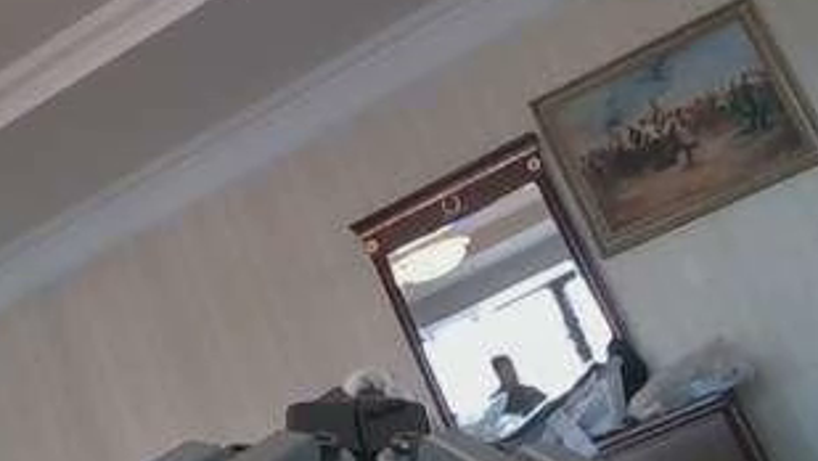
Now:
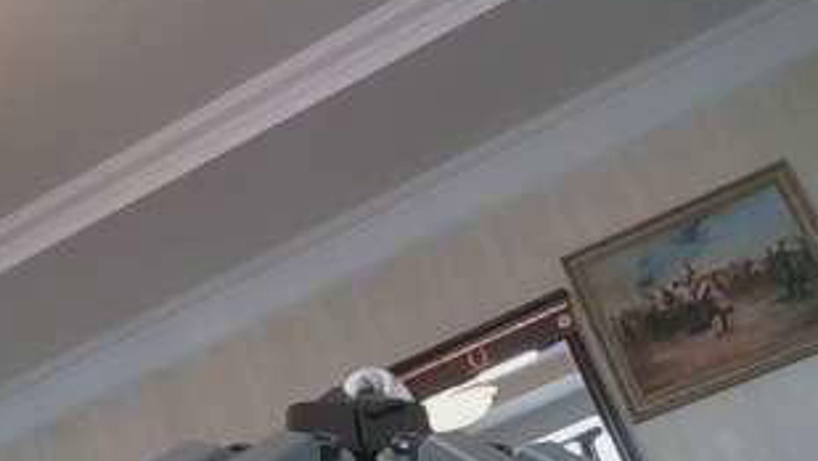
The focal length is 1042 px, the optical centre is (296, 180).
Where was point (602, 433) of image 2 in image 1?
[574, 275]
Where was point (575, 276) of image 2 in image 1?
[543, 120]
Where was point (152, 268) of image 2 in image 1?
[126, 133]
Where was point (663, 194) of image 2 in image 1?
[629, 35]
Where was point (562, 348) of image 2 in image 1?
[533, 191]
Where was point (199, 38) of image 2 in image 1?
out of view
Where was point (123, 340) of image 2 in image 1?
[101, 207]
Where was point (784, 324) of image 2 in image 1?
[747, 156]
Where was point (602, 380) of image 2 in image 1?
[572, 220]
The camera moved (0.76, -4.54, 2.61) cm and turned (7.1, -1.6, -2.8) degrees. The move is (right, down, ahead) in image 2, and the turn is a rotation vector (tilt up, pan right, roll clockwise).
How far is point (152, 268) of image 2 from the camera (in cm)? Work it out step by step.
Match in image 1: (126, 133)
Lens distortion: small
Without the rotation = (126, 133) rotated by (-7.1, 1.6, 2.8) degrees = (155, 255)
Shift in y = 255 - 268 = -13 px
Pixels from centre = 255 - 180 = 75 px
Depth = (focal length * move down - pixels from centre * move ahead) / shift = (1042 * (-4.54) - 75 * 2.61) / (-13) = (-4730.68 - 195.75) / (-13) = -4926.43 / (-13) = 379.0 cm
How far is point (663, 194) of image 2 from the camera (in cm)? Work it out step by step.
Match in image 1: (629, 35)
Lens distortion: small
Without the rotation = (629, 35) rotated by (-7.1, 1.6, 2.8) degrees = (662, 181)
Shift in y = 181 - 194 = -13 px
Pixels from centre = 181 - 180 = 1 px
Depth = (focal length * move down - pixels from centre * move ahead) / shift = (1042 * (-4.54) - 1 * 2.61) / (-13) = (-4730.68 - 2.61) / (-13) = -4733.29 / (-13) = 364.1 cm
